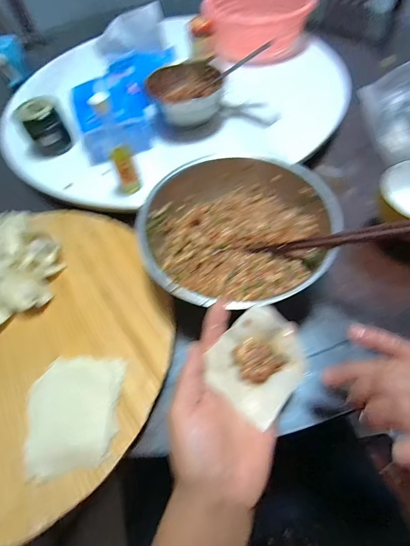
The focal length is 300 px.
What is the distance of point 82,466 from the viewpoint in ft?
0.952

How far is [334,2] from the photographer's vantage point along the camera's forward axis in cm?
113.7

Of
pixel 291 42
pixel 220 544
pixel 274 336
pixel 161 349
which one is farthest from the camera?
pixel 291 42

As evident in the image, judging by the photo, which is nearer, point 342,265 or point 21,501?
point 21,501

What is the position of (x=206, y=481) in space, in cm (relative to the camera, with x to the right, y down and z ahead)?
(0.1, 14.4, 21.0)

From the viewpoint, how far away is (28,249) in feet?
1.311

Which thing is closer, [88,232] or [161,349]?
[161,349]

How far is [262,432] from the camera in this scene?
24.0 centimetres

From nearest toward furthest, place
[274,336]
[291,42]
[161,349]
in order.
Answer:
[274,336] < [161,349] < [291,42]

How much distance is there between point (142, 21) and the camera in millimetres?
495

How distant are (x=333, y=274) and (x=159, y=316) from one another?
221 mm

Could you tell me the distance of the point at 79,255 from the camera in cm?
42.2

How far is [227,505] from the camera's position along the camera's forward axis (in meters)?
0.211

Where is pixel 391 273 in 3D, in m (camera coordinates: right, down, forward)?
(0.236, 0.001, 0.378)

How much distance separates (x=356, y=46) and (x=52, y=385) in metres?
1.533

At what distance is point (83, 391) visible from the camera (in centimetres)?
31.5

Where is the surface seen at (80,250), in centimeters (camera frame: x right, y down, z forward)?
(-17.5, -3.1, 42.6)

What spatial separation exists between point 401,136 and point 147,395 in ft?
1.604

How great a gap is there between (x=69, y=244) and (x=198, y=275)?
0.197m

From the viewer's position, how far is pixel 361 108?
19.02 inches

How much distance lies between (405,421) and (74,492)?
0.945ft

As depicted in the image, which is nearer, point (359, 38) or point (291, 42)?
point (291, 42)

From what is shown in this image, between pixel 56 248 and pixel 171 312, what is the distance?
0.188 metres
